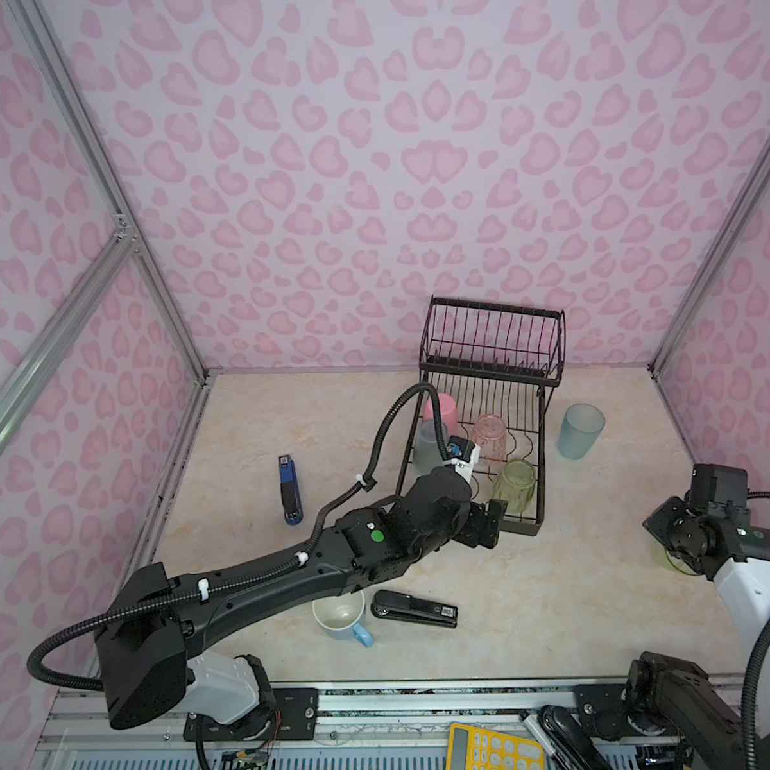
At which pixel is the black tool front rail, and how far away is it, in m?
(571, 739), 0.687 m
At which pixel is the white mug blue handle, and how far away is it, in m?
(339, 618), 0.839 m
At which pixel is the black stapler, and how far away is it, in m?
(386, 603), 0.806 m
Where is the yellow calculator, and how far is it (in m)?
(464, 741), 0.709 m
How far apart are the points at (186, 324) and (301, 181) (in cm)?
46.6
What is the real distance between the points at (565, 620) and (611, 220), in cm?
77.5
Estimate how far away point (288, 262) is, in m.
1.033
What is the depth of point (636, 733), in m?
0.725
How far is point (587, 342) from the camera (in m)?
1.213
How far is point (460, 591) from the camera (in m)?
0.871
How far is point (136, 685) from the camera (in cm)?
40.1
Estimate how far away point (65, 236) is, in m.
0.799
